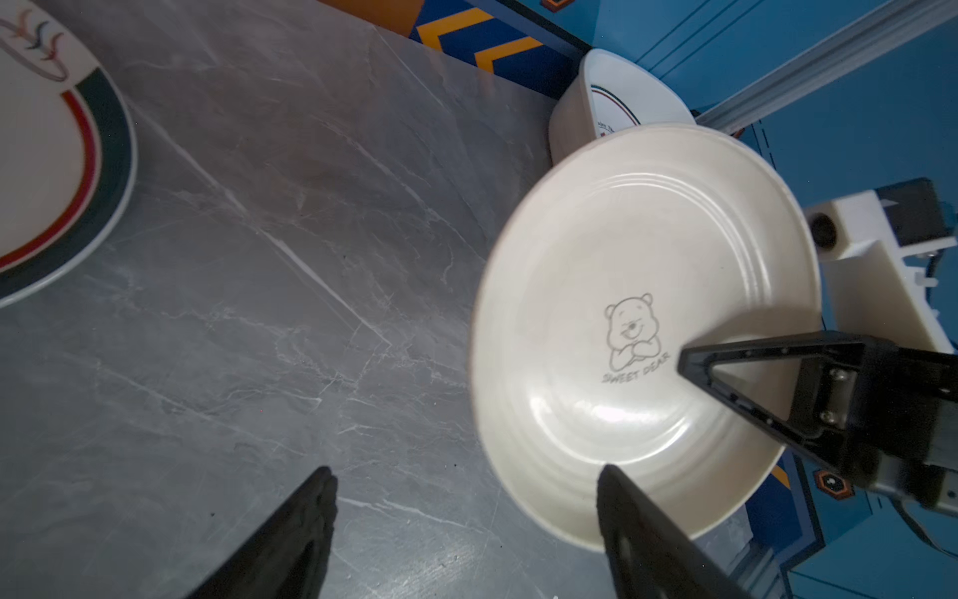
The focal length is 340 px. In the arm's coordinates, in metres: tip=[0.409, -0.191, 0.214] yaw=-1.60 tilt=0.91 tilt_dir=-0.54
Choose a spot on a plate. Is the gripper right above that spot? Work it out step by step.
Plate: pixel (653, 252)
Spot straight below the gripper: (320, 435)
Gap right in the picture ≈ 0.121 m
Gap up in the picture ≈ 0.095 m
Picture right, in the arm's axes = (cos(yaw), sin(yaw)) = (cos(-1.60), sin(-1.60)) = (-0.029, -1.000)
Picture up, in the arm's axes = (-sin(yaw), cos(yaw)) = (1.000, -0.029)
Move = gap right × picture right + gap up × picture up = 0.121 × (-0.029, -1.000) + 0.095 × (1.000, -0.029) = (0.091, -0.124) m
New position = tip + move = (0.409, -0.191) + (0.091, -0.124) = (0.500, -0.315) m
Length of the move = √(0.091² + (-0.124)²) = 0.154 m
Lined up (within 0.02 m)? 0.154 ≥ 0.02, so no
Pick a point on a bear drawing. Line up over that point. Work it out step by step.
Bear drawing: pixel (633, 325)
Spot straight below the gripper: (320, 435)
Gap right in the picture ≈ 0.122 m
Gap up in the picture ≈ 0.060 m
Picture right, in the arm's axes = (cos(yaw), sin(yaw)) = (cos(-1.60), sin(-1.60)) = (-0.029, -1.000)
Picture up, in the arm's axes = (-sin(yaw), cos(yaw)) = (1.000, -0.029)
Move = gap right × picture right + gap up × picture up = 0.122 × (-0.029, -1.000) + 0.060 × (1.000, -0.029) = (0.056, -0.124) m
New position = tip + move = (0.409, -0.191) + (0.056, -0.124) = (0.465, -0.315) m
Length of the move = √(0.056² + (-0.124)²) = 0.136 m
Lined up before moving (within 0.02 m)? 0.136 ≥ 0.02, so no
